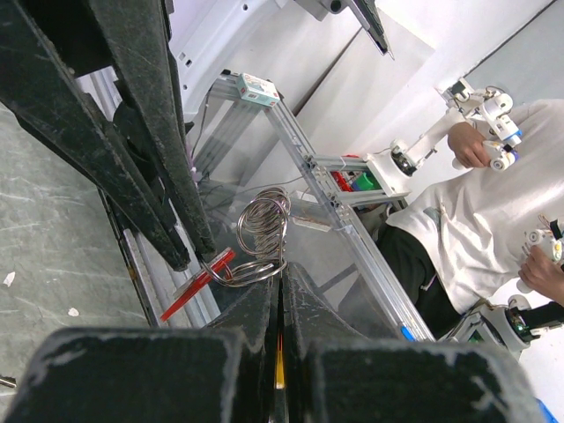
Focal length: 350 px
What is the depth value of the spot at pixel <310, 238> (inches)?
The spot at pixel <310, 238> sits 35.5 inches from the camera.
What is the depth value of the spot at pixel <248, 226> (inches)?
The spot at pixel <248, 226> sits 5.6 inches from the camera.
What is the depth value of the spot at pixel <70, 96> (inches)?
The spot at pixel <70, 96> sits 2.9 inches from the camera.
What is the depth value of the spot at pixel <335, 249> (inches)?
The spot at pixel <335, 249> sits 33.4 inches from the camera.
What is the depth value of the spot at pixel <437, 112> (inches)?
The spot at pixel <437, 112> sits 87.6 inches from the camera.
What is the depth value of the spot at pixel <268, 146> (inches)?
The spot at pixel <268, 146> sits 42.3 inches from the camera.
